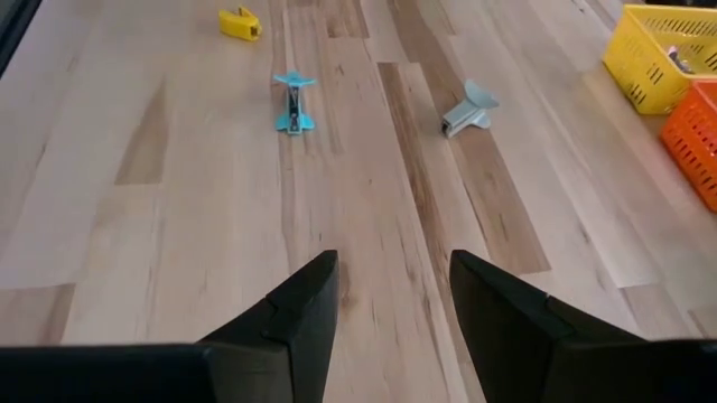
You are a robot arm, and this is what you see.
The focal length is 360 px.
Operator: Across and up/down, how far is the orange basket at (x=690, y=128) from where the TCP is pointing? Use a full sentence.
Robot: Lining the jaws up with the orange basket at (x=690, y=128) requires a translation of 27.2cm right and 0.5cm up.
Operator: Looking down the gripper's axis, how far ahead of the tips is the orange basket at (x=690, y=128)? Use a full sentence.
Robot: Ignoring sideways offset, the orange basket at (x=690, y=128) is ahead of the fingertips along the gripper's pointing direction by 22.1cm.
